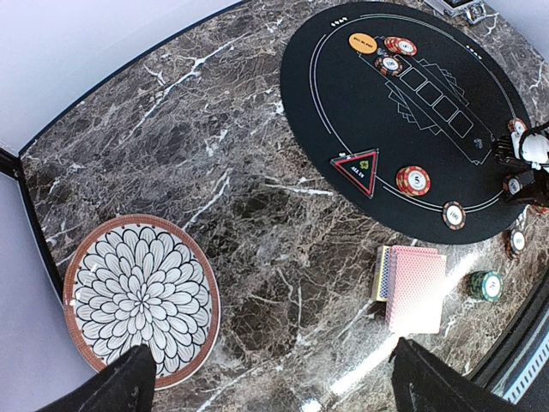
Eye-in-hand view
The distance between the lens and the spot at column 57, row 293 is 355 millimeters.
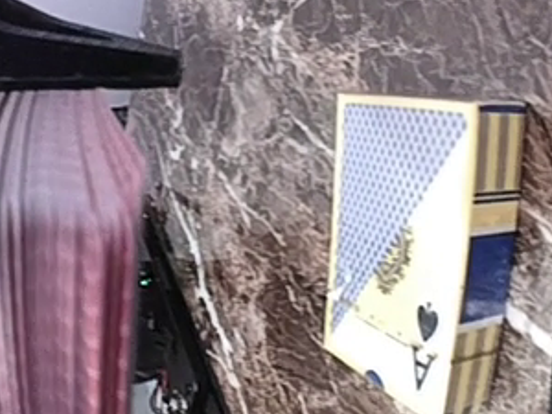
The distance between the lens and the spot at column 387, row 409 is 224 millimeters.
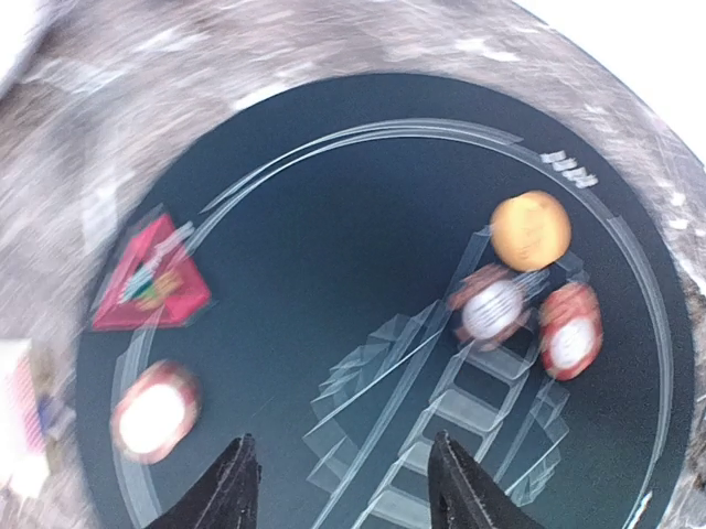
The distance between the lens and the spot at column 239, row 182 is 221 millimeters.
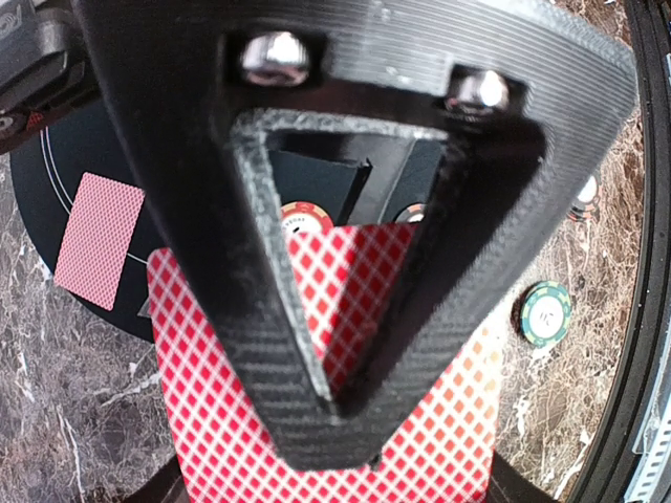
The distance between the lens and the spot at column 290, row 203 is 208 millimeters.
